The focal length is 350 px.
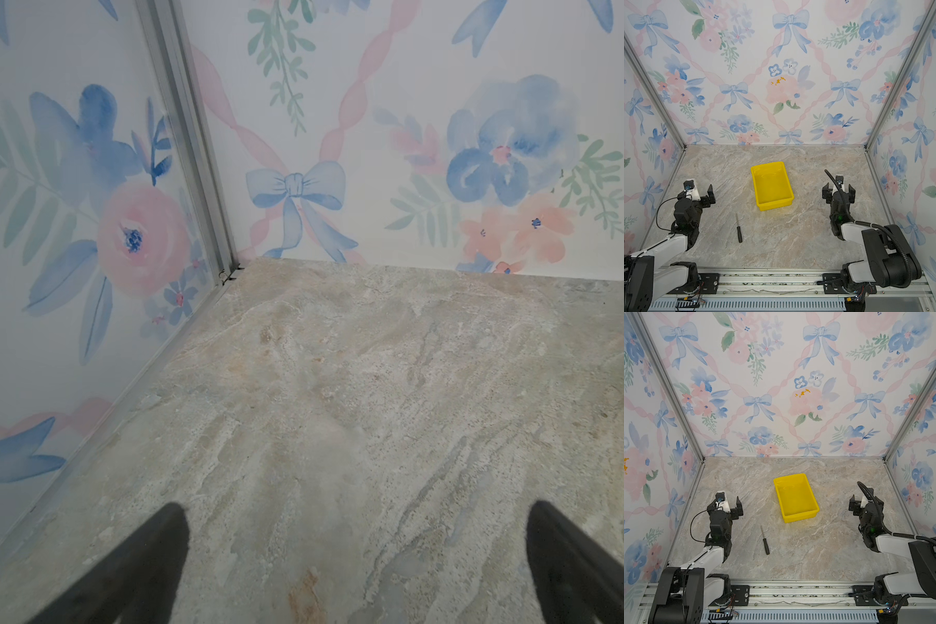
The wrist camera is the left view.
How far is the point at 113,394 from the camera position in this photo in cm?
40.1

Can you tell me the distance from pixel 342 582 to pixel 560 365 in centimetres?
26.9

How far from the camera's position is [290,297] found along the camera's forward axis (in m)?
0.46

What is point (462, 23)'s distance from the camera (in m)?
0.36

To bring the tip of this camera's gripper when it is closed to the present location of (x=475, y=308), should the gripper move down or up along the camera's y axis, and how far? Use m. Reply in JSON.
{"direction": "up", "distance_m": 0.055}

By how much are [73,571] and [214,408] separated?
13.0 centimetres

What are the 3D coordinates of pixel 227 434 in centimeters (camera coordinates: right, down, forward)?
(-6.8, 9.6, 30.3)

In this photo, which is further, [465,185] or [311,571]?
[465,185]

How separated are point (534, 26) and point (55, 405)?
1.909 feet

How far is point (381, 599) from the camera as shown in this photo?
0.20m

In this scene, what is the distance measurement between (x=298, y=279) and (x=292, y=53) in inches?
10.03

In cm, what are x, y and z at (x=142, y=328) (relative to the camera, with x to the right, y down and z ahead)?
(-19.1, 1.8, 43.6)

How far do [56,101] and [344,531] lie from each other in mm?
399

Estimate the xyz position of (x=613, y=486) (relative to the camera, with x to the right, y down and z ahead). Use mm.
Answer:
(214, 116, 220)

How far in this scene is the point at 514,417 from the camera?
0.901 ft

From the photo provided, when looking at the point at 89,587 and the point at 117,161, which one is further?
the point at 117,161

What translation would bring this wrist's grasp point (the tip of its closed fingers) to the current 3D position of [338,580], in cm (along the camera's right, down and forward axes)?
(0.5, 9.9, 11.4)

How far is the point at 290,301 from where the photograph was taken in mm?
456

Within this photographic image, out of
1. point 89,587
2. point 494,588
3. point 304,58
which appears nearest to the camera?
point 89,587

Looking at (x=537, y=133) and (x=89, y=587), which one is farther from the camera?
(x=537, y=133)

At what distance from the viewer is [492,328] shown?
36.7 cm

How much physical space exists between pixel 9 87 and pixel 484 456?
1.468 feet

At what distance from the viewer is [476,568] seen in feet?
0.65

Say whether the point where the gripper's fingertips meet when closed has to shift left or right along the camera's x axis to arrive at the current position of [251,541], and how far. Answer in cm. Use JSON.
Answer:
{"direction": "left", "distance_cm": 5.0}

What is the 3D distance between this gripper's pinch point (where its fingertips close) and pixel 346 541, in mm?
157

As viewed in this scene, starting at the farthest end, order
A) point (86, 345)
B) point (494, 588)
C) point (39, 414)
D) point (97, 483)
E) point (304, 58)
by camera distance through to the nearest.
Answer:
point (304, 58), point (86, 345), point (39, 414), point (97, 483), point (494, 588)

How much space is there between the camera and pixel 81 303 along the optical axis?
365 millimetres
